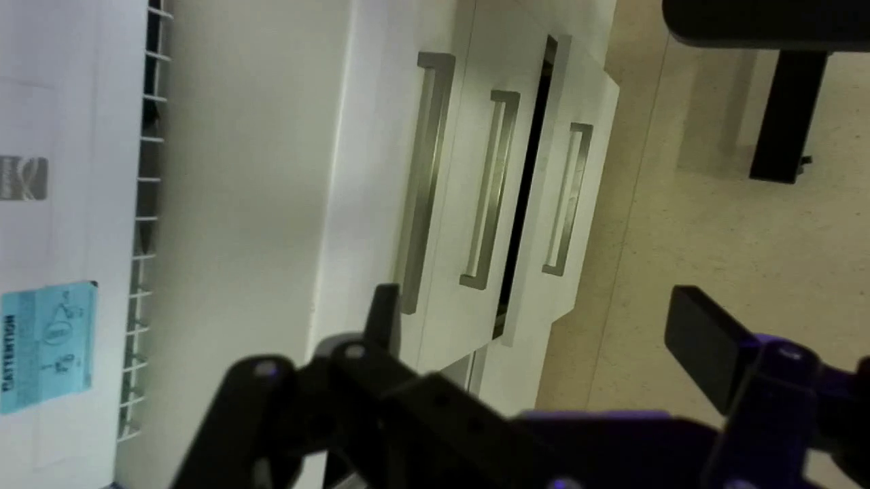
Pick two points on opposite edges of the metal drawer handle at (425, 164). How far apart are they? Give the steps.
Real size ~ 23.4 cm
Edges: (411, 313), (437, 53)
Size in pixels = sqrt((437 - 411)**2 + (313 - 53)**2) = 261 px
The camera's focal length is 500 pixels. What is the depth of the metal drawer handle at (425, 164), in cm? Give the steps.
Depth = focal length * real size / size in pixels = 500 * 23.4 / 261 = 44.8 cm
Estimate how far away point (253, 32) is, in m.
0.387
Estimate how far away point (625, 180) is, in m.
1.138
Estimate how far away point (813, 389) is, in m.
0.098
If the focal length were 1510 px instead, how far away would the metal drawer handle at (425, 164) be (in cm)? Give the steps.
Depth = focal length * real size / size in pixels = 1510 * 23.4 / 261 = 135.4 cm
